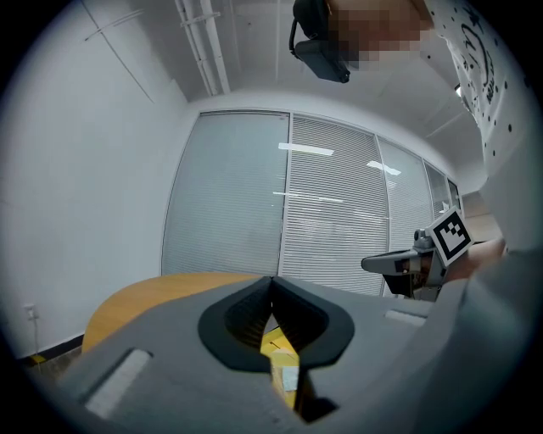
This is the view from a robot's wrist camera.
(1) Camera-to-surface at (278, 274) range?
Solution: Approx. 35.9 inches
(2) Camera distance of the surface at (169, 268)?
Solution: Approx. 35.2 inches
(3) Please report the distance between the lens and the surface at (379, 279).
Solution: Approx. 36.0 inches
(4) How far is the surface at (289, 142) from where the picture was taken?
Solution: Approx. 40.8 inches
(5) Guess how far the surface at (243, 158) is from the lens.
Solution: Approx. 39.9 inches
